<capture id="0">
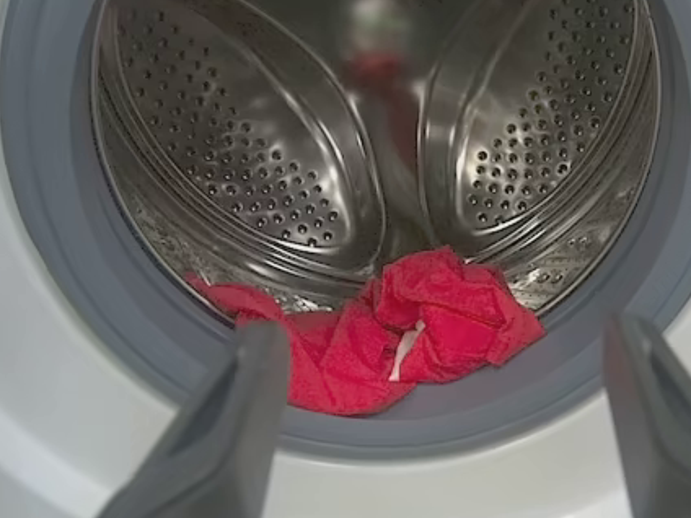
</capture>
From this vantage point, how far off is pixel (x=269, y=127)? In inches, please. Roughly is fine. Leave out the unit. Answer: 28
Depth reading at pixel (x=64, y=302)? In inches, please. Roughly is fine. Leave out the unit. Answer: 15
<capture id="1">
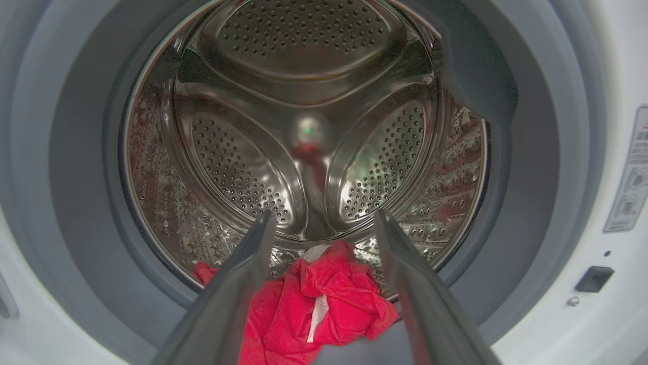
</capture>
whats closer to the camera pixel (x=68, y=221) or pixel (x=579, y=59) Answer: pixel (x=579, y=59)
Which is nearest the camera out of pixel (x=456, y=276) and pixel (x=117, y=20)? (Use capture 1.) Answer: pixel (x=117, y=20)
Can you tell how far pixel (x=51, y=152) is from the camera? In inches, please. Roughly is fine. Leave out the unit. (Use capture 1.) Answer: 5
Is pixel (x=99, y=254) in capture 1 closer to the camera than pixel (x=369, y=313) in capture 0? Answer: Yes.
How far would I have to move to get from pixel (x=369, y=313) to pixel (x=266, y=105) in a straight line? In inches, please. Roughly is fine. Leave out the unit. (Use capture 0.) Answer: 11
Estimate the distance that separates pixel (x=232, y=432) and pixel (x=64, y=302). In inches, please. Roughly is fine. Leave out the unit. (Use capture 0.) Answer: 13
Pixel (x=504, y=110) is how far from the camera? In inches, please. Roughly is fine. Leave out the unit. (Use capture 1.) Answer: 5
